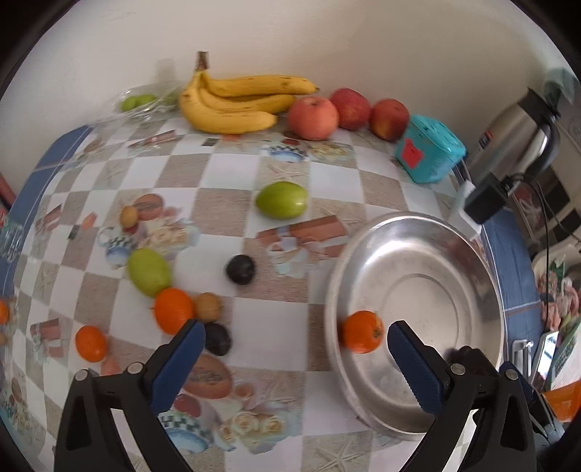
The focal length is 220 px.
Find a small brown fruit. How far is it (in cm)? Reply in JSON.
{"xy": [208, 307], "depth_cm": 16.3}
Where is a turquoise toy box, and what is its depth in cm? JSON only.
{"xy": [429, 154], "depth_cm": 24.0}
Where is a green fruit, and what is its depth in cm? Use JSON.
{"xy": [281, 199], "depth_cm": 20.5}
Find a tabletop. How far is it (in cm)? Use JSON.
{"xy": [225, 203], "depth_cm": 23.3}
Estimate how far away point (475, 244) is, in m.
0.258
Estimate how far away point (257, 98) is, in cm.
29.5
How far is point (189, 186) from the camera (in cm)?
23.8
